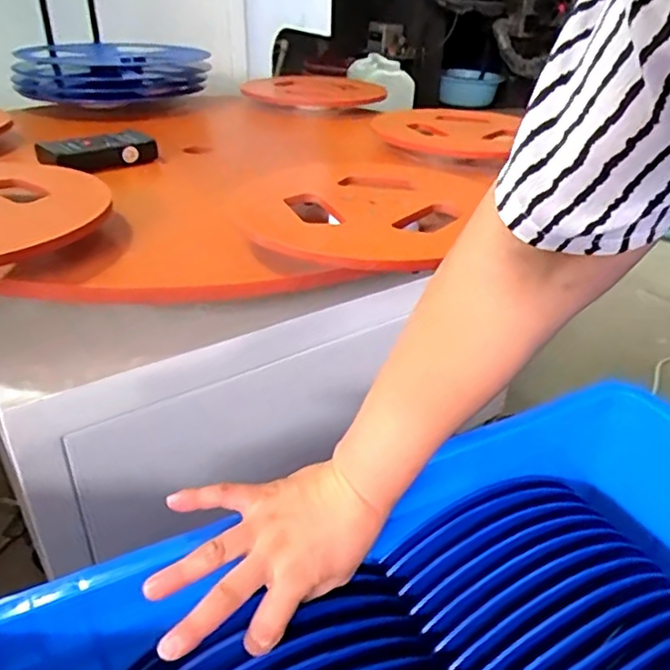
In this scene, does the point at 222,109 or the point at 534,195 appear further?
the point at 222,109

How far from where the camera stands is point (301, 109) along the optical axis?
3.634 feet

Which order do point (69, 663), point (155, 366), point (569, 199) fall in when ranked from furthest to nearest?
point (155, 366) → point (69, 663) → point (569, 199)

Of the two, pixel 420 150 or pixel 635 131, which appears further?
pixel 420 150

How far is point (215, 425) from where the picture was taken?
657mm

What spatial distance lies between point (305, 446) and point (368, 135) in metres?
0.47

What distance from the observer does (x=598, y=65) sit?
0.24m

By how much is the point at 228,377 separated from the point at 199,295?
0.14m

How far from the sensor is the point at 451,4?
2.39 meters

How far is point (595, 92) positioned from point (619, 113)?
17 millimetres

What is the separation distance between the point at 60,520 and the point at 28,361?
154 mm

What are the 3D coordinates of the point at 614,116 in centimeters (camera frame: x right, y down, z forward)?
(11.1, -8.7, 23.8)

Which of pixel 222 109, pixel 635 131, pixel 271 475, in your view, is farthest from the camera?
pixel 222 109

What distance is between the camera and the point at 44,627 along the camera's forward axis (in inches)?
15.36

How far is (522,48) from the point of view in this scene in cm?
259.5

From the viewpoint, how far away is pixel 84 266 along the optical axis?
0.53 m

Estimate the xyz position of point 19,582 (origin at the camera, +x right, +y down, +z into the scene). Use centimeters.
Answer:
(-42.5, 33.4, 84.3)

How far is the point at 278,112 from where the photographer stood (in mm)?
1088

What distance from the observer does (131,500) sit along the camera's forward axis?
0.63 m

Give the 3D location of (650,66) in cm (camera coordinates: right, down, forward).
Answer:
(11.3, -9.6, 21.6)

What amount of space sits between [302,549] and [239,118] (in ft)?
2.83

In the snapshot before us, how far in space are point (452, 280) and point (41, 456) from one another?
1.386ft

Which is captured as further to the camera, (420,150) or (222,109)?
(222,109)
